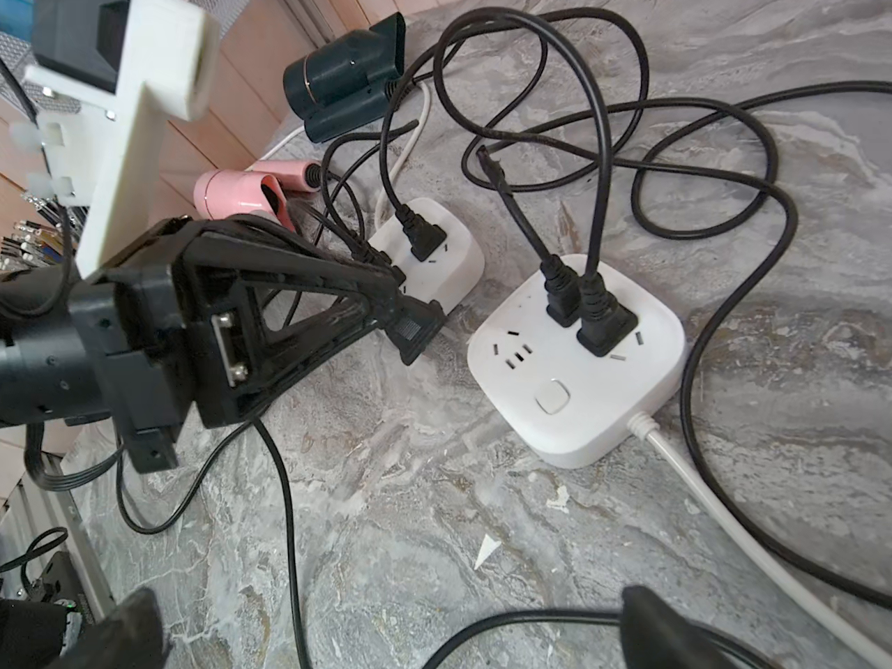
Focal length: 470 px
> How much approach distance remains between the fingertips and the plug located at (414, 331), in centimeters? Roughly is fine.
13cm more.
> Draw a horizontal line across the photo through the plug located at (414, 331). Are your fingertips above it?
No.
